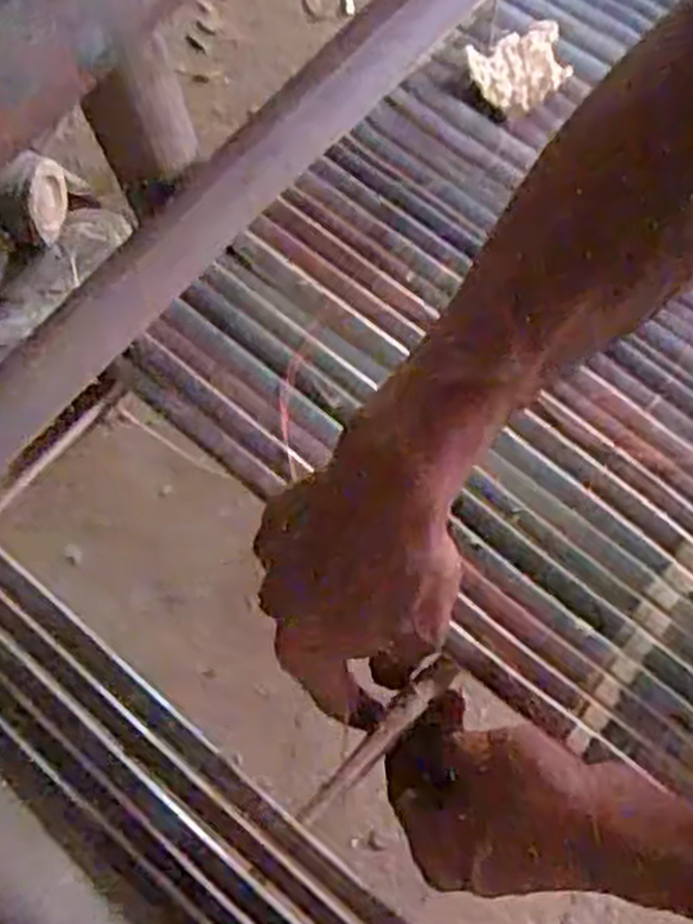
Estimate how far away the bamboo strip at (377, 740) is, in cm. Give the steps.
Opposite edges: (449, 658), (308, 826)
True span ≈ 9.9 cm
Apparent span = √((449 - 308)² + (826 - 658)²) = 219 px
Focal length ≈ 960 px
Depth = focal length · true span / apparent span = 960 · 9.9 / 219 = 43.4 cm
